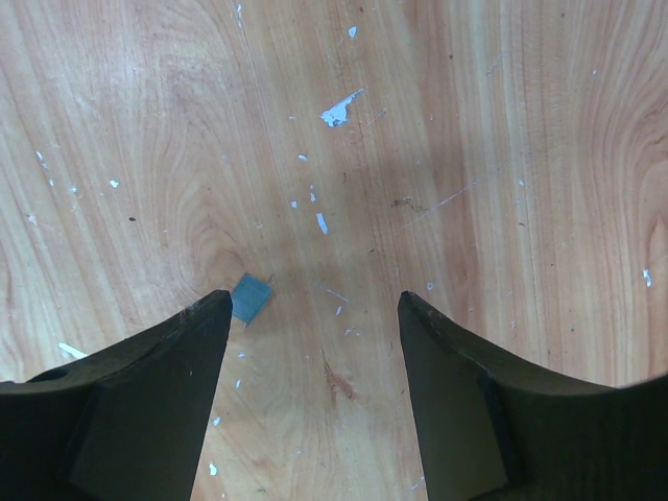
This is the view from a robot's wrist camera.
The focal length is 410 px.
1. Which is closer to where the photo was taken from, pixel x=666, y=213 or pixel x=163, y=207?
Pixel x=163, y=207.
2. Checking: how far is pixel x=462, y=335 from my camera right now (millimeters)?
Approximately 100 mm.
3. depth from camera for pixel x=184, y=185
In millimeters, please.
Approximately 152 mm.
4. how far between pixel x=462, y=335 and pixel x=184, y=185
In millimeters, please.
Approximately 111 mm.
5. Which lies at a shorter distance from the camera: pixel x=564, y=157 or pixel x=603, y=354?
Pixel x=564, y=157.
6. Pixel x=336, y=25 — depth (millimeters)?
Approximately 143 mm.
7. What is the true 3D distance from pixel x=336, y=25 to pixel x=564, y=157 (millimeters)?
Approximately 105 mm.
